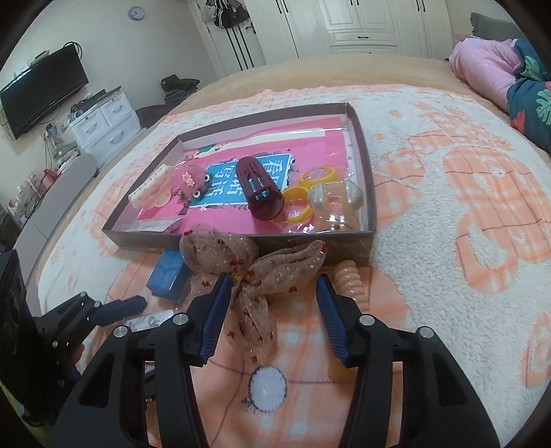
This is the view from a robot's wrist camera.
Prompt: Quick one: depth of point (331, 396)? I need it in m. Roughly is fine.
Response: approx. 0.09m

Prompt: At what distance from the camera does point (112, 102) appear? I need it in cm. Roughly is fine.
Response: approx. 103cm

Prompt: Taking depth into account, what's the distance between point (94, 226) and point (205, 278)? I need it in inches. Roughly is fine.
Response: approx. 14in

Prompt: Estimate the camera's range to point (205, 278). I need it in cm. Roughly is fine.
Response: approx. 14cm

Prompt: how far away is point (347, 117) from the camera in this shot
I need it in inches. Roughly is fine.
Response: approx. 10in

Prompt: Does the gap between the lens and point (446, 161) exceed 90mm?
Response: yes

